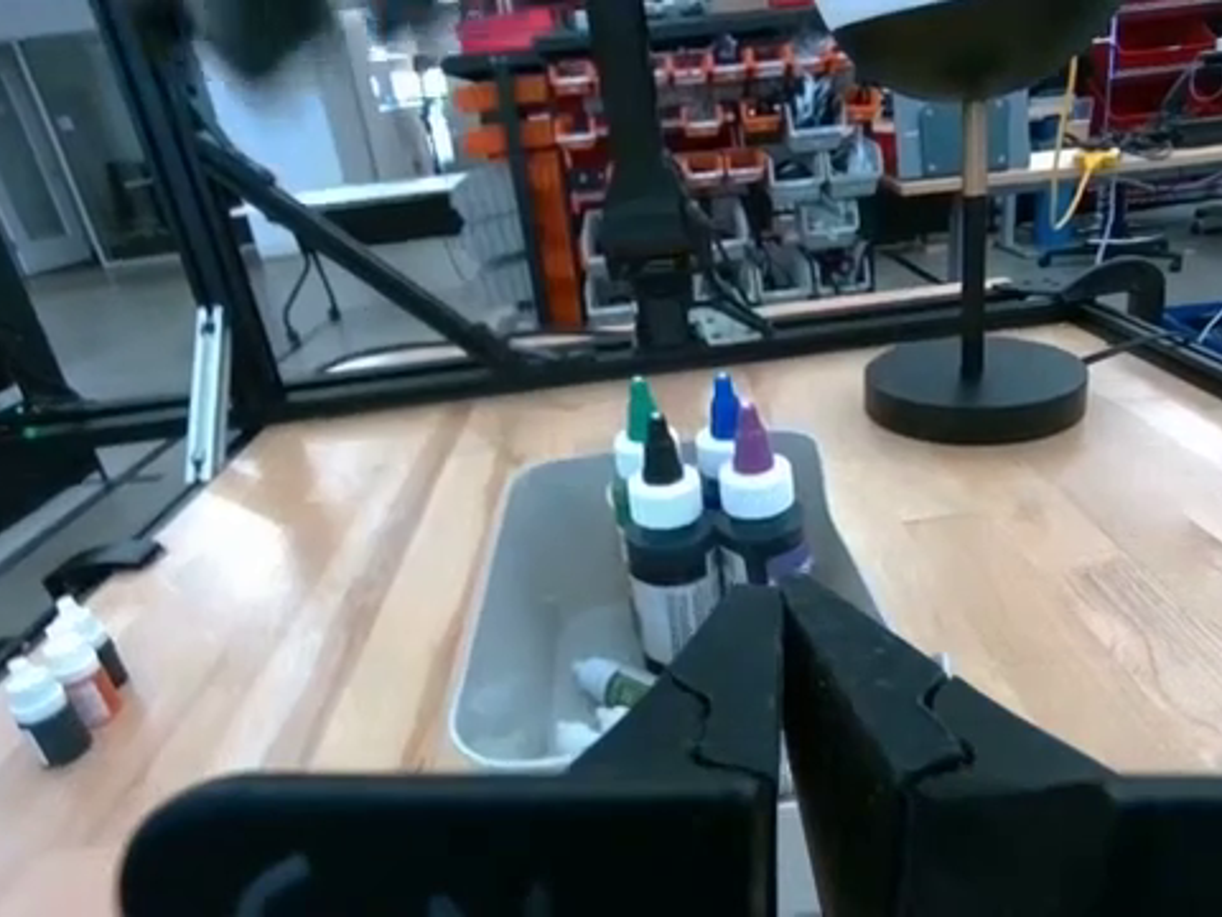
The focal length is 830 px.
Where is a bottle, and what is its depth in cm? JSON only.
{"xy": [49, 724], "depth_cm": 33.8}
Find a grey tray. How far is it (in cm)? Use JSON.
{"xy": [553, 597], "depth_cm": 38.4}
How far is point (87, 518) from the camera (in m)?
2.726
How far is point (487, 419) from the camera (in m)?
0.676
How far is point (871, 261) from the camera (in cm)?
229.5
